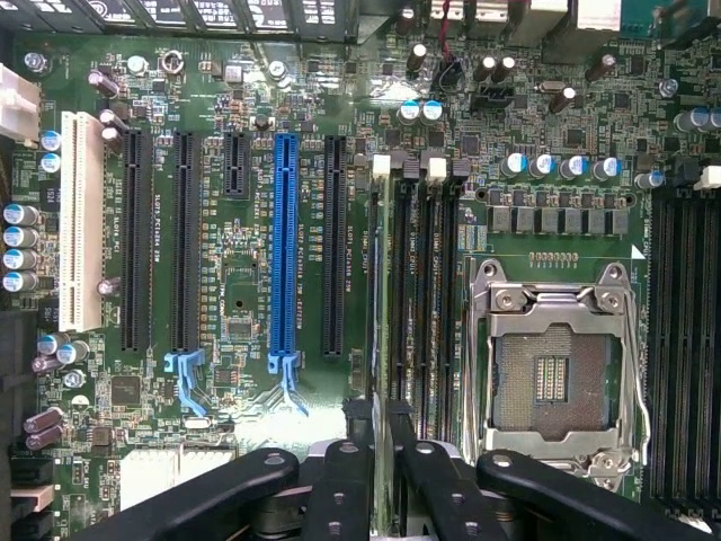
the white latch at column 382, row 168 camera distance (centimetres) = 17.3
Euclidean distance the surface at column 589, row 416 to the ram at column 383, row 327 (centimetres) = 10.1
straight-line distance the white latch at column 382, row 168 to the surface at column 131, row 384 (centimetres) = 13.9
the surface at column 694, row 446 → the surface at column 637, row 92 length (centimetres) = 16.0
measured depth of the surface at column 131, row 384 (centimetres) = 18.8
